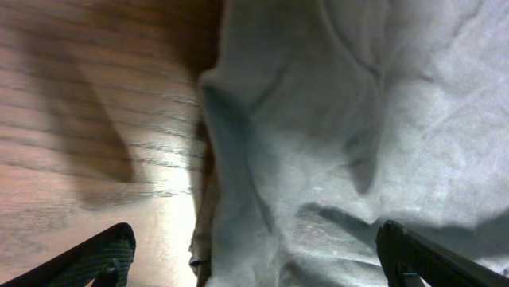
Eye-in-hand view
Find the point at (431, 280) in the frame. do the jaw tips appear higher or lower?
Higher.

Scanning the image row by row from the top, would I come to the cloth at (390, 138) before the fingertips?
Yes.

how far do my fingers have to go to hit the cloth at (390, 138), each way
Right by 0.064 metres; up by 0.021 metres; forward by 0.041 metres.

